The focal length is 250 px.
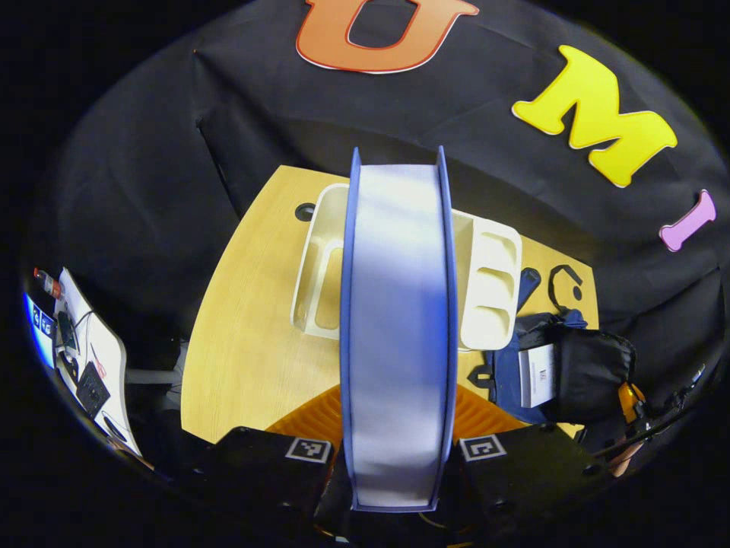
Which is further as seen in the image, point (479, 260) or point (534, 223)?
point (534, 223)

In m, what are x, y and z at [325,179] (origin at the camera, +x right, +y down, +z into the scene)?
(-0.107, -0.270, 0.564)

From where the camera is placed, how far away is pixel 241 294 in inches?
16.79

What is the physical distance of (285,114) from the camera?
0.39 metres

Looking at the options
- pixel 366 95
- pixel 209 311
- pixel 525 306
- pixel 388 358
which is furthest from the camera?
pixel 525 306

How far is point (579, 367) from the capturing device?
12.66 inches

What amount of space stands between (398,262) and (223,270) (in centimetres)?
45.9

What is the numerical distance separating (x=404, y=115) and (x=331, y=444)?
508 millimetres

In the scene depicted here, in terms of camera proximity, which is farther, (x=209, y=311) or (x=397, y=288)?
(x=209, y=311)

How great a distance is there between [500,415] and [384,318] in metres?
0.07

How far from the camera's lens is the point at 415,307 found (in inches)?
3.43

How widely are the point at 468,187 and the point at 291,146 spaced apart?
1.424 ft

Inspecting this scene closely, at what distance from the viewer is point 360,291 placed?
0.09m

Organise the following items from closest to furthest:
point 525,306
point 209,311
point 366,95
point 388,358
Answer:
point 388,358 < point 366,95 < point 209,311 < point 525,306

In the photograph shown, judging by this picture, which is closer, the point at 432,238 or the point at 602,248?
the point at 432,238

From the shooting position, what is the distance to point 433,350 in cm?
8.2

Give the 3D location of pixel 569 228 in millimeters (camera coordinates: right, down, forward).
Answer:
(548, -146, 472)

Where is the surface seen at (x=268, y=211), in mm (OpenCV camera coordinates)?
(-225, -161, 506)

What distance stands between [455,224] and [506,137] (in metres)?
0.24

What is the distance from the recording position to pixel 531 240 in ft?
1.91

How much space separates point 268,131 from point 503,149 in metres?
0.51

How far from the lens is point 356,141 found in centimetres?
44.5

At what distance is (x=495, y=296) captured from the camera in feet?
1.12
